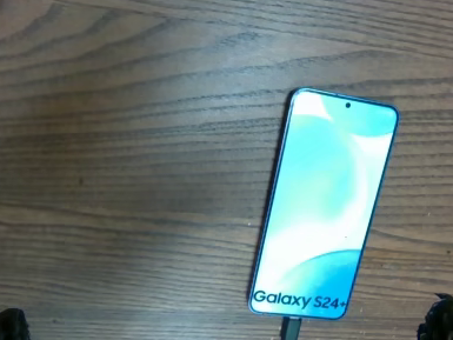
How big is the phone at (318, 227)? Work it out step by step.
Physical size ≈ 15.7 cm
Endpoints: (299, 317), (347, 96)
Apparent size = sqrt((347 - 299)^2 + (317 - 96)^2) = 226 px
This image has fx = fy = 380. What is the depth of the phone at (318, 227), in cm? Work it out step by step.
Distance from the camera = focal length * physical size / apparent size = 380 * 15.7 / 226 = 26.4 cm
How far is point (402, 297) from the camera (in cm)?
29.6
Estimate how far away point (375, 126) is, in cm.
24.9
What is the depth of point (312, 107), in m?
0.242
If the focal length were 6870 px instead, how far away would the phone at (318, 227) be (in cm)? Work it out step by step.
Distance from the camera = focal length * physical size / apparent size = 6870 * 15.7 / 226 = 477.3 cm
